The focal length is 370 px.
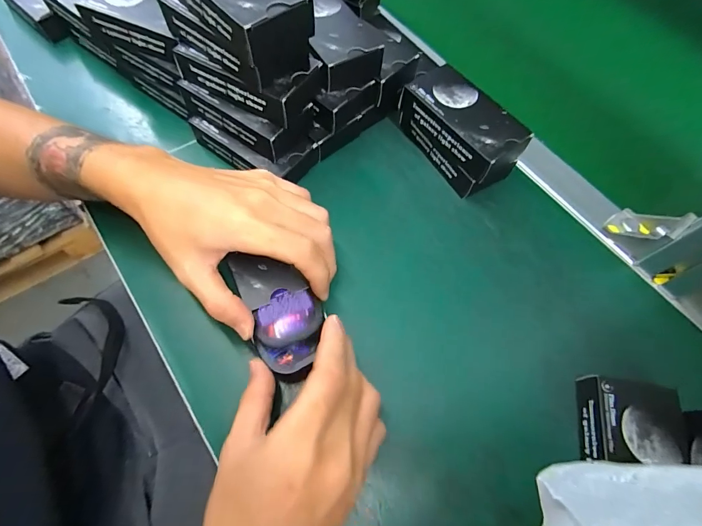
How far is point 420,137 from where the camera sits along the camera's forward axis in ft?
1.14

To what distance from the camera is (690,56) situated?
1.918 feet

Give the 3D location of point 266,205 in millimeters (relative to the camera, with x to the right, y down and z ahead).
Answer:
(-55, -37, 239)

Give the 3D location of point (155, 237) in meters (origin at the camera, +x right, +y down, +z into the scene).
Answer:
(-0.126, -0.016, 0.240)

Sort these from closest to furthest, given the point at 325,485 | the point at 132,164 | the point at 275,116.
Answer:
the point at 325,485 < the point at 132,164 < the point at 275,116

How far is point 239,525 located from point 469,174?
285 mm

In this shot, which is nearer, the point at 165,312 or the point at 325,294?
the point at 325,294

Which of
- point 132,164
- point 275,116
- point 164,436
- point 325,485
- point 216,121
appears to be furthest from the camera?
point 164,436

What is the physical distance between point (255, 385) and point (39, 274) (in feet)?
3.72

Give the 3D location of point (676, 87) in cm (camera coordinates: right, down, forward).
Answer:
(53.7, -28.9, 61.2)

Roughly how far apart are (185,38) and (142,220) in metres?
0.15

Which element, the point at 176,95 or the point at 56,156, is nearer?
the point at 56,156

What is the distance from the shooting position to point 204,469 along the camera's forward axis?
1.332 feet

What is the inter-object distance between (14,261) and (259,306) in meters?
1.07

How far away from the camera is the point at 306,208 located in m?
0.26

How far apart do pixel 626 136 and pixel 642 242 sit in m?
0.49

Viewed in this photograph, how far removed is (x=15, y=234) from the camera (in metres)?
0.93

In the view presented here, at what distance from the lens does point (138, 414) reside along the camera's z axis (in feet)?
1.38

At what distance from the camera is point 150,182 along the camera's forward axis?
0.24 m

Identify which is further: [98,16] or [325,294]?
[98,16]

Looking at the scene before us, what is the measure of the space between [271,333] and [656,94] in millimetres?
764

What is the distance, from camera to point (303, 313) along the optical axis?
0.829ft

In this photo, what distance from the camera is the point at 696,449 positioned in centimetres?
23.8
